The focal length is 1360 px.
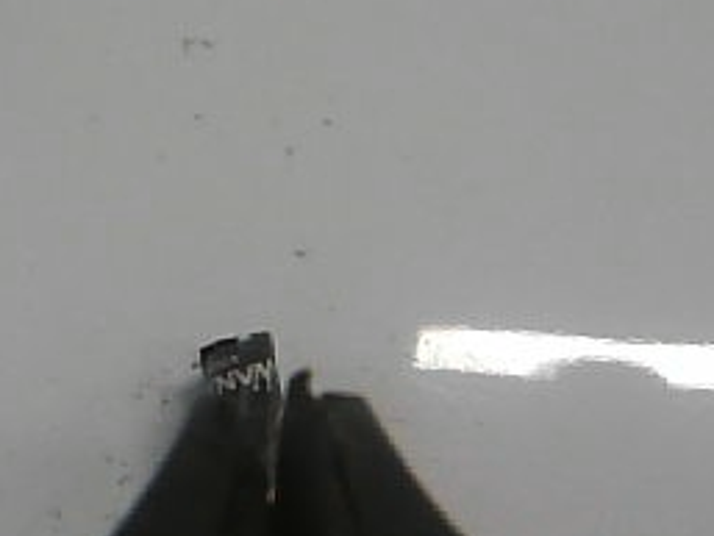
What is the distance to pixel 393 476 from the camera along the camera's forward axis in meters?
0.10

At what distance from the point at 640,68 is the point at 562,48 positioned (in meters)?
0.02

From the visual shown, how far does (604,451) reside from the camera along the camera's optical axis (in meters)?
0.39

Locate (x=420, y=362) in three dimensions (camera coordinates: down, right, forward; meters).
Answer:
(0.027, 0.018, 0.391)

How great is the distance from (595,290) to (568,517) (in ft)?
0.21

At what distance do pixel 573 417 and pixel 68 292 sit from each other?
0.15 m

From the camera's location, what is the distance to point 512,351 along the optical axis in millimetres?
391

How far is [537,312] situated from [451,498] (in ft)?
0.19

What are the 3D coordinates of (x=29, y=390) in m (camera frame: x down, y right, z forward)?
(0.035, -0.093, 0.386)

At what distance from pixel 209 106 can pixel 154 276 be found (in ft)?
0.17

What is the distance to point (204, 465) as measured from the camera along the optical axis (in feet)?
0.33

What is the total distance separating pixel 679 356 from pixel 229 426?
12.05 inches

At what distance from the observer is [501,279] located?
0.39 meters

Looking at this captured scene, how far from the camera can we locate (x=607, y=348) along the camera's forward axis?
1.287 ft

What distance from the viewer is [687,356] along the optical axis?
39.2 cm

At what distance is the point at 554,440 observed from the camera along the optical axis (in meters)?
0.39

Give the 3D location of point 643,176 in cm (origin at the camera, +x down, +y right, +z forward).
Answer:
(-2.7, 8.2, 39.7)

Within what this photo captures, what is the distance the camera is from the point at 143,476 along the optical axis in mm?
384
